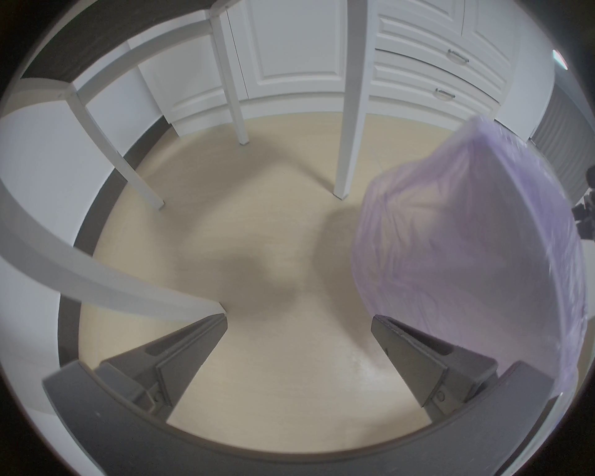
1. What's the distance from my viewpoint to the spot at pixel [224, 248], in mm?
299 millimeters.
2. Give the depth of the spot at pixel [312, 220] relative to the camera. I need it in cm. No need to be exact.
31 centimeters.
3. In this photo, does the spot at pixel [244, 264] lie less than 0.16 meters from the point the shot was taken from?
No.
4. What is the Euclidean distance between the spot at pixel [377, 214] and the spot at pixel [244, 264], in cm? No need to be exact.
28 centimeters.
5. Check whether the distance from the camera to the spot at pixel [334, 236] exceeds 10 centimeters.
Yes.
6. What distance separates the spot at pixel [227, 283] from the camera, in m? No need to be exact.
0.27 meters.
